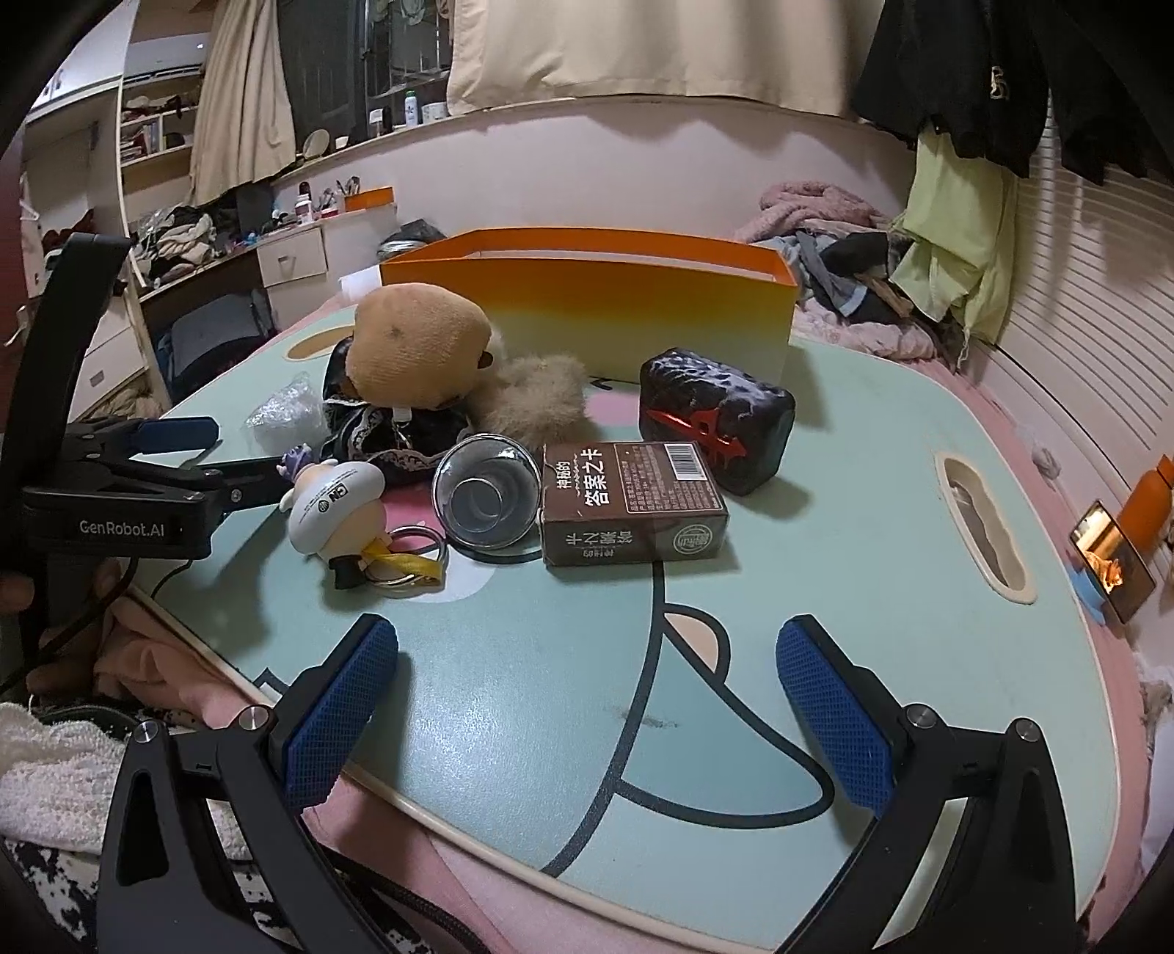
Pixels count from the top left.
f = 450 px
Looking at the picture, what's the actual width of the brown card box? Report lengths in mm. Tell me briefly.
=> Probably around 54 millimeters.
Where along the depth axis is the brown plush at column 422, row 339, counting from the camera? Report lengths in mm. Tell me briefly.
=> Approximately 143 millimeters.
The brown card box is how far from the camera? Report lengths in mm. Tell me briefly.
=> About 131 millimeters from the camera.
